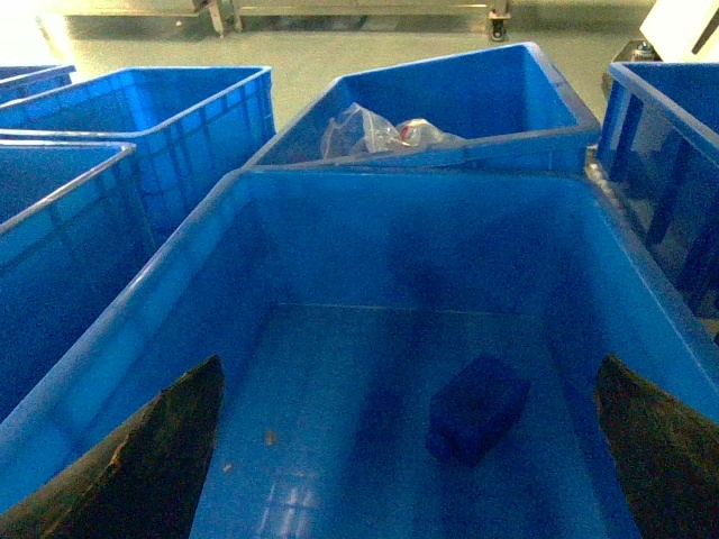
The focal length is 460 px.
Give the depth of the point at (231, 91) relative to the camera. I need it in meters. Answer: approx. 0.733 m
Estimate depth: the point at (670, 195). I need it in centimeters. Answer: approx. 54.0 cm
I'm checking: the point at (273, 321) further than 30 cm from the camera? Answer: yes
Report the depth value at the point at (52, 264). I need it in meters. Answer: approx. 0.399 m
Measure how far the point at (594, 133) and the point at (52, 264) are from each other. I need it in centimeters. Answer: approx. 49.5 cm
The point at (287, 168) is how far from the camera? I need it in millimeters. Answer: approx. 425 mm
